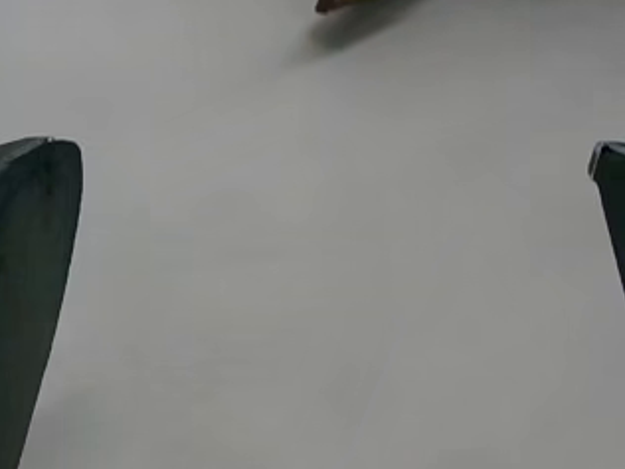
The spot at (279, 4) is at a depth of 21.7 centimeters.
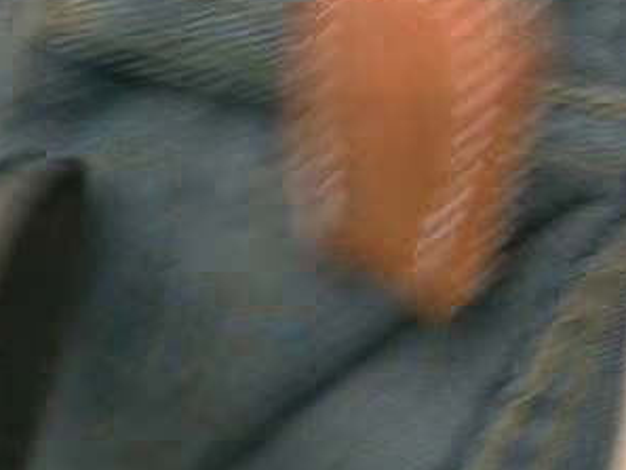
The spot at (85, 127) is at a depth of 10.5 centimeters.
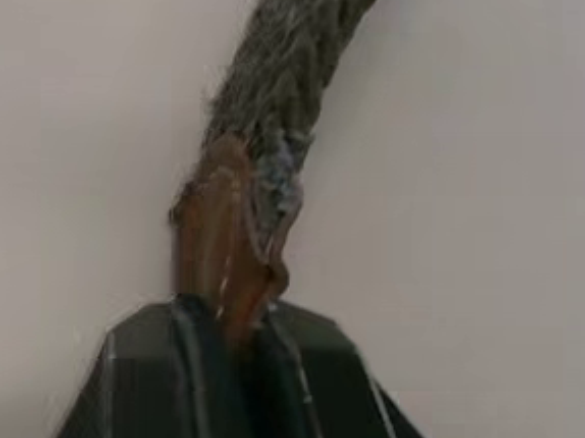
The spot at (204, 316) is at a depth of 8.0 centimeters.
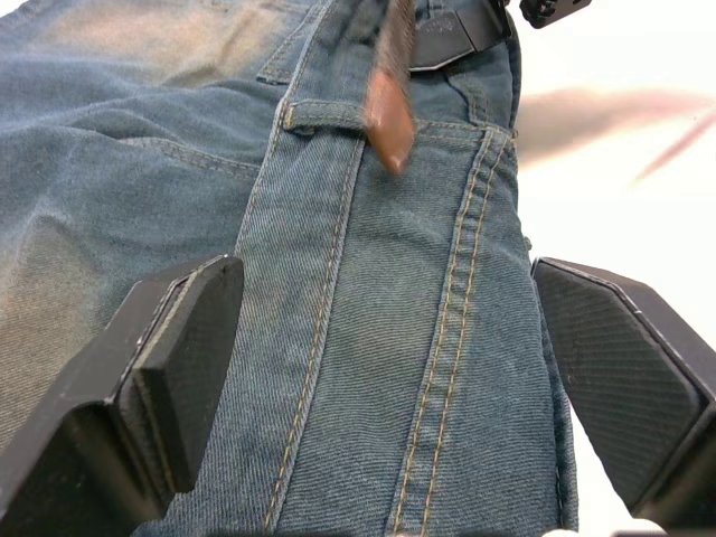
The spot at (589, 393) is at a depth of 8.1 centimeters.
